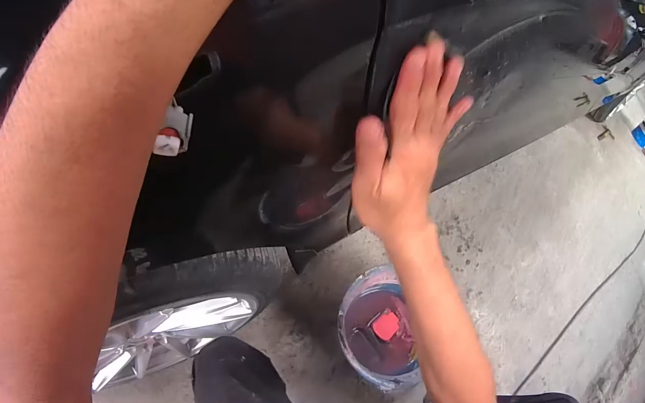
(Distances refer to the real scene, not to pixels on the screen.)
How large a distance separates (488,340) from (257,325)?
0.710 meters

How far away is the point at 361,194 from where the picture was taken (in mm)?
280

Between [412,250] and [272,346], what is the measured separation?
24.29 inches

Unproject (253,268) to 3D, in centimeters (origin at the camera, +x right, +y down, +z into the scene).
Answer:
(-9.6, 9.1, 42.3)

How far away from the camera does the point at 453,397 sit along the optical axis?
268mm

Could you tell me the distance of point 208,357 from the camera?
1.690ft

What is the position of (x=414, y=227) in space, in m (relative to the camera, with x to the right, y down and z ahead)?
(0.088, 0.024, 0.296)

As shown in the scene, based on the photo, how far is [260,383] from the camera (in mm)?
498

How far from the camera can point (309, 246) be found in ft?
1.777

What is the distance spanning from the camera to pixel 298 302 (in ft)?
2.749

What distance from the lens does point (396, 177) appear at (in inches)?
10.50

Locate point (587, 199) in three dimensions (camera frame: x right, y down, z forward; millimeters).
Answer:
(1312, -78, 1166)

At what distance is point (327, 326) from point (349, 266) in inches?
7.29

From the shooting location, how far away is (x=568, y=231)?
3.488ft

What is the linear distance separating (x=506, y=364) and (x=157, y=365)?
1.028 meters

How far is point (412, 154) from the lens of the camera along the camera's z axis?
26.4 centimetres
